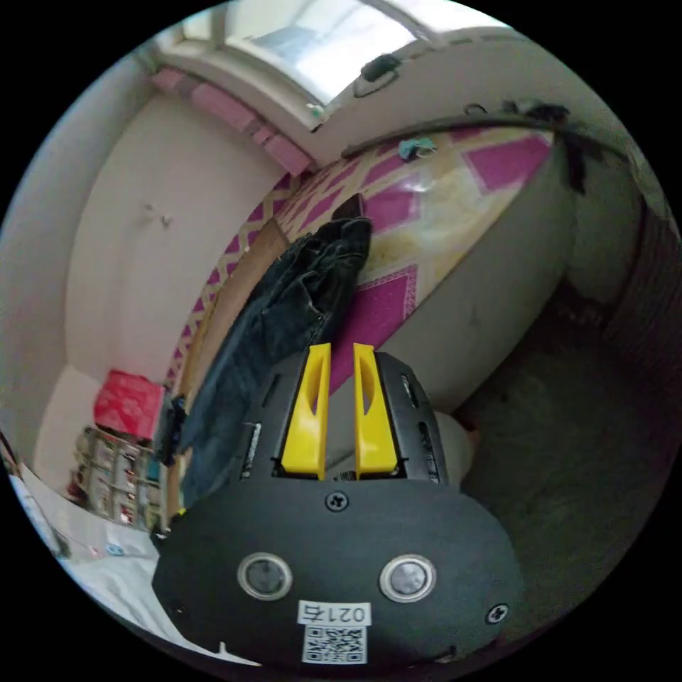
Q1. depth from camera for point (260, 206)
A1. Roughly 199.7 centimeters.

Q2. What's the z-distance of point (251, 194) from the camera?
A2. Approximately 187.4 centimeters.

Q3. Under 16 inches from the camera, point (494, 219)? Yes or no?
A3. yes

